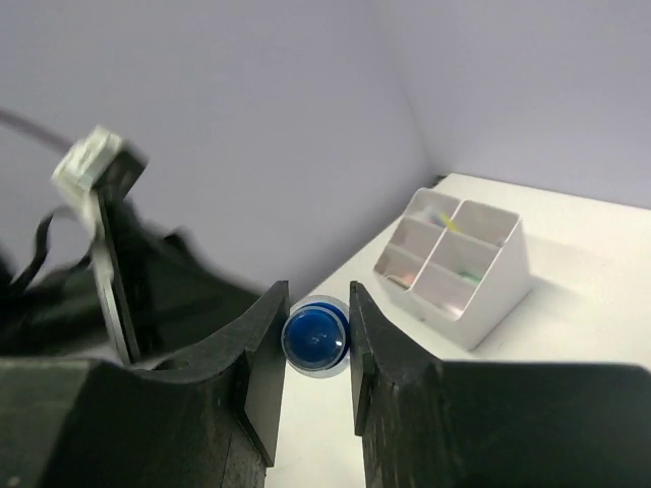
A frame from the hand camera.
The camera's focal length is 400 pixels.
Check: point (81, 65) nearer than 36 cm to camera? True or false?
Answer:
False
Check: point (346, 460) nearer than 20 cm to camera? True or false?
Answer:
False
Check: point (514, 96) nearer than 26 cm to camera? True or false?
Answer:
False
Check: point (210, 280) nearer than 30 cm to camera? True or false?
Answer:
True
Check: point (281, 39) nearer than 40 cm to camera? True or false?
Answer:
False
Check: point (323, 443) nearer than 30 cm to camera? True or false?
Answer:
False
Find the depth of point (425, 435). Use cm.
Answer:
3.6 cm
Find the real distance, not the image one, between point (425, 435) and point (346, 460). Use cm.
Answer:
53.3 cm
